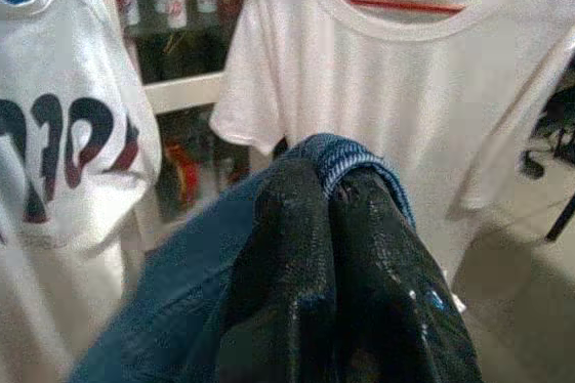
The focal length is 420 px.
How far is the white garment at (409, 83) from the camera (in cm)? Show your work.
Actual span ≈ 34.1 cm
Edge pixels: (247, 1), (524, 141)
Span in the image = sqrt((524 - 247)^2 + (141 - 1)^2) = 310 px
Distance from the camera = focal length * actual span / span in the image = 420 * 34.1 / 310 = 46.2 cm
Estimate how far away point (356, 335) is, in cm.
6.1
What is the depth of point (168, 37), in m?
0.798
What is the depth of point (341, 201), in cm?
7.6
